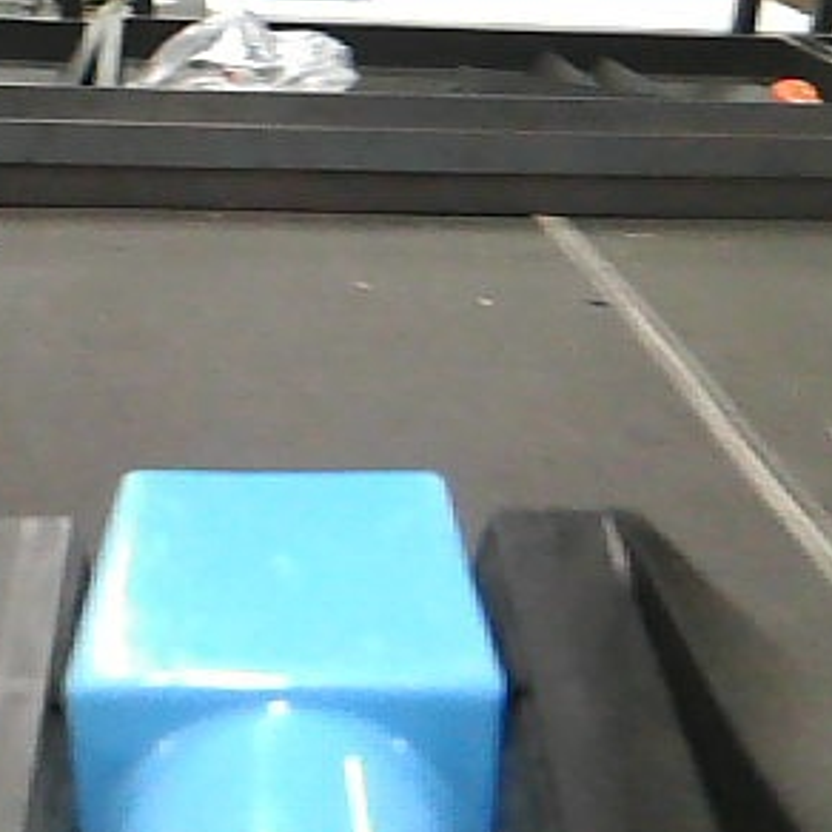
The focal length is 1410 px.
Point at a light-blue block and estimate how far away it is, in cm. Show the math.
Pixel: (286, 679)
Edges: (69, 719), (500, 719)
Apparent size = 500 - 69 = 431 px
True size ≈ 2.7 cm
Distance = focal length · true size / apparent size = 1410 · 2.7 / 431 = 8.8 cm
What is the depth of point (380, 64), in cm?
205.6
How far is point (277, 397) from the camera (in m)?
0.872
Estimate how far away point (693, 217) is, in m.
1.222
